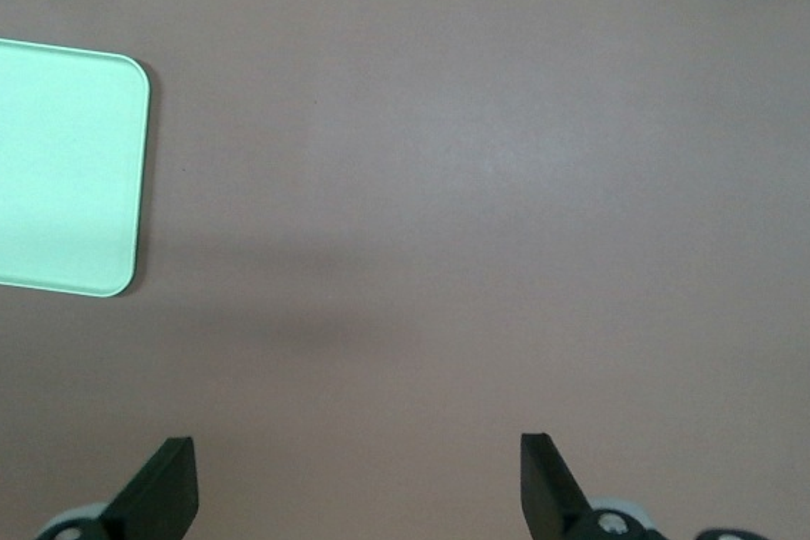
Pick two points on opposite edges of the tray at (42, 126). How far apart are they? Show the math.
Physical size ≈ 26.4 cm
Edge pixels: (23, 285), (44, 46)
Apparent size = √((44 − 23)² + (285 − 46)²) = 240 px
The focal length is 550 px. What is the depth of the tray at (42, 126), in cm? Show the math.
Depth = focal length × physical size ÷ apparent size = 550 × 26.4 ÷ 240 = 60.5 cm
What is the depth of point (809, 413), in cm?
62.7
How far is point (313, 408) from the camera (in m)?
0.631
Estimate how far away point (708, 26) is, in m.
0.584
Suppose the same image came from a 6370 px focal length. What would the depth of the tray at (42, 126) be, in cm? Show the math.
Depth = focal length × physical size ÷ apparent size = 6370 × 26.4 ÷ 240 = 700.7 cm
